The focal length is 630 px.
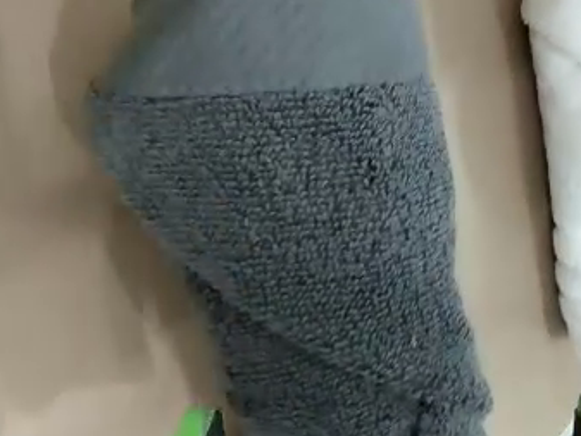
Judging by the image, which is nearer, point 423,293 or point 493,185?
point 423,293

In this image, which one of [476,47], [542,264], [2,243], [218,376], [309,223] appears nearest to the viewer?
[309,223]

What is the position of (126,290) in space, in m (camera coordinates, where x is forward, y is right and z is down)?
(0.173, -0.047, 0.020)

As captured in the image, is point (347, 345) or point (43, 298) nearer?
point (347, 345)

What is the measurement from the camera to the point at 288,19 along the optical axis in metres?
0.119

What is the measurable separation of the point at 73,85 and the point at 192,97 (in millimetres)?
58

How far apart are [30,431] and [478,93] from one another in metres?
0.216

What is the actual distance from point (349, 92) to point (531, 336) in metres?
0.222

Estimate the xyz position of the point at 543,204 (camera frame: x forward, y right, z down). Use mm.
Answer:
(296, 126, -8)

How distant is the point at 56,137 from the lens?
0.159 m

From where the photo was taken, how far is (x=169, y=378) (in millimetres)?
182

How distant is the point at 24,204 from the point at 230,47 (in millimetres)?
74

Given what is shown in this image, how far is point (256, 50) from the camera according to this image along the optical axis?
0.118 metres

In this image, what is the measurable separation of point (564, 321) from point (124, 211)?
25.0 centimetres

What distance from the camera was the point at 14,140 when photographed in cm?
15.2

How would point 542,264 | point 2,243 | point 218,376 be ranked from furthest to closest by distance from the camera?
point 542,264 > point 218,376 > point 2,243

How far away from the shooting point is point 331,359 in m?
0.132

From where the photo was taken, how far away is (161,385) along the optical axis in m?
0.180

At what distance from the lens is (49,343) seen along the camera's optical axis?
6.29 inches

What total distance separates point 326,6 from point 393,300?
0.064 metres

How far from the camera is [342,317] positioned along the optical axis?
130mm

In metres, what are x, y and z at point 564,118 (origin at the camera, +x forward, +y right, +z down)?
(0.254, 0.119, -0.045)

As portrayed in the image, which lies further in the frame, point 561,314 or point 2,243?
point 561,314
